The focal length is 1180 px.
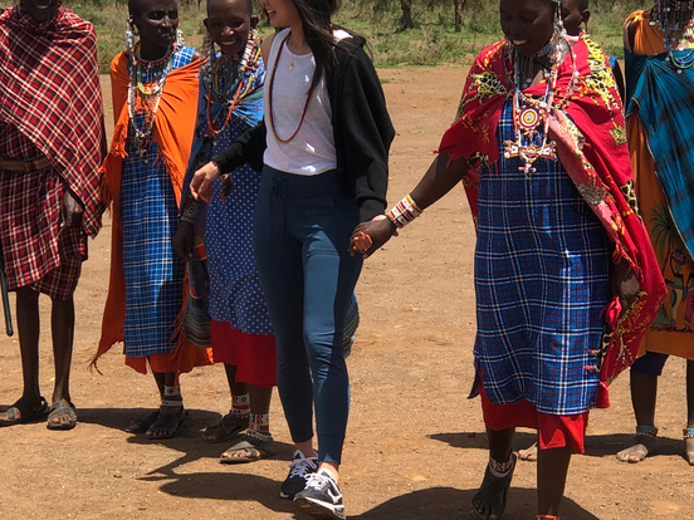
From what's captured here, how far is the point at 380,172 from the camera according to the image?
166 inches

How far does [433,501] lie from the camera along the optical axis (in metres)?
4.69

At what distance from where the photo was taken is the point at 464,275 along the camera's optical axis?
8.86 m

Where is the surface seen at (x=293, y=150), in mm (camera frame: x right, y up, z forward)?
(-196, 404, 4345)

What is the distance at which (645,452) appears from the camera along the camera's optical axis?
5.16m

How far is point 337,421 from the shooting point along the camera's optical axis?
4.36 m

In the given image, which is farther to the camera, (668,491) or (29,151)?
(29,151)

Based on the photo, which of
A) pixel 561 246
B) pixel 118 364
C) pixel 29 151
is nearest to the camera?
pixel 561 246

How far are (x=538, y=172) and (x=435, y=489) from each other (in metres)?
1.57

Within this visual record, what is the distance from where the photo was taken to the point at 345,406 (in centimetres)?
438

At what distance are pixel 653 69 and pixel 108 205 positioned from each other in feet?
8.88

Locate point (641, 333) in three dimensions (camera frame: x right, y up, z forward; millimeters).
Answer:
(1017, -254, 4061)

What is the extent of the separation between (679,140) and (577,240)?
1351 millimetres

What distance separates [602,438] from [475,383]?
1.49 meters

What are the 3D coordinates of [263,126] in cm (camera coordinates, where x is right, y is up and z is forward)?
(-33, 53, 467)

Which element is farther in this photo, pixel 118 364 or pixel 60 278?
pixel 118 364

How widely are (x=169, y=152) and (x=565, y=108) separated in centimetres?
227

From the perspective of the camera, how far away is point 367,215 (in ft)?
13.6

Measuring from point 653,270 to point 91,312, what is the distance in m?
5.09

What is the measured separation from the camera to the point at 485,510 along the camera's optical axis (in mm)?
4414

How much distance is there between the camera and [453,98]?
709 inches

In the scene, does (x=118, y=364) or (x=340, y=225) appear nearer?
(x=340, y=225)

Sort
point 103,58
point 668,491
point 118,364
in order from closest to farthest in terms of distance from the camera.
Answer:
point 668,491 < point 118,364 < point 103,58
